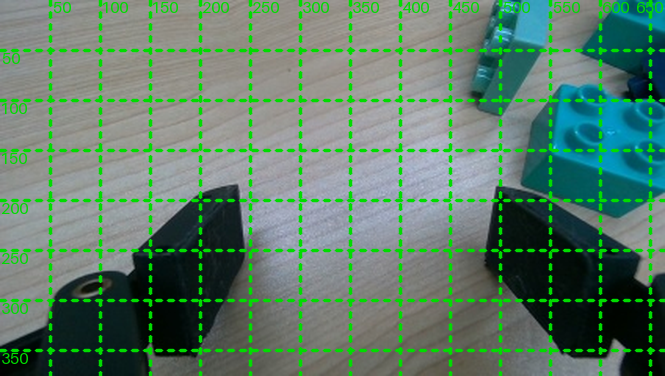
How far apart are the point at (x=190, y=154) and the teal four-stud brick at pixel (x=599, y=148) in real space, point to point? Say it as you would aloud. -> thirteen centimetres
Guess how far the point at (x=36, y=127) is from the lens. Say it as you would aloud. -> thirteen centimetres
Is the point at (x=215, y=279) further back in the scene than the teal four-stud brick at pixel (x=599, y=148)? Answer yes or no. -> no
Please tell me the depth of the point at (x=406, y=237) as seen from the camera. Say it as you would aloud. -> eleven centimetres
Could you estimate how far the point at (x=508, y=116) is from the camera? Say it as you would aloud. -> thirteen centimetres
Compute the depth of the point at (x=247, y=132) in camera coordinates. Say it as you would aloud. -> thirteen centimetres
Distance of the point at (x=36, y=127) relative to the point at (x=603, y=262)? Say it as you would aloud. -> seventeen centimetres
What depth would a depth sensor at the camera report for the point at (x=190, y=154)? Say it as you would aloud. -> twelve centimetres
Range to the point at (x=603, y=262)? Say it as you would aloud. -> six centimetres
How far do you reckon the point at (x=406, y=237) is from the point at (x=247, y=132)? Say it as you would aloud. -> seven centimetres
